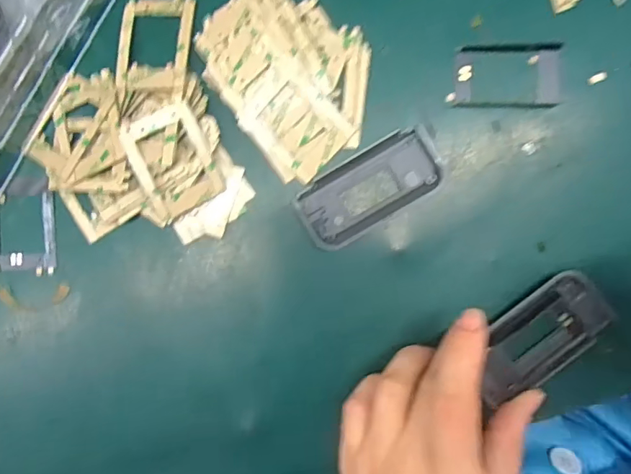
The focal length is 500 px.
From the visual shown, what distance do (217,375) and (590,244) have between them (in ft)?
0.69

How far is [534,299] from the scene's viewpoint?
0.906ft

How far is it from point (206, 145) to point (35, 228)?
10.9 cm

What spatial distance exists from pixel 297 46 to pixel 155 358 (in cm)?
18.7

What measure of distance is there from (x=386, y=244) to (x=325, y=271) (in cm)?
3.6

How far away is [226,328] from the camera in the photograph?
10.87 inches

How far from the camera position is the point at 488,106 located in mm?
281

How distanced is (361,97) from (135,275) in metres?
0.16

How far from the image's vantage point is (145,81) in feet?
0.87

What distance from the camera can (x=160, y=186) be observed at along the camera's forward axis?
25.8 centimetres

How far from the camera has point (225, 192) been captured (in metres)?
0.27

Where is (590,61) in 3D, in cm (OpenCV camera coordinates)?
(14.0, -9.0, 28.6)

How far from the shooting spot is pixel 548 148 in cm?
28.5

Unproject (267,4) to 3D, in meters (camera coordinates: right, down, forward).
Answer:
(-0.027, -0.124, 0.271)

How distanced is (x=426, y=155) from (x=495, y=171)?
1.47 inches

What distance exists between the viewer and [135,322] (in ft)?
0.89

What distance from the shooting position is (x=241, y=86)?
268 millimetres

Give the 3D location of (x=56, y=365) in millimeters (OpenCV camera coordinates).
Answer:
(-149, 74, 270)
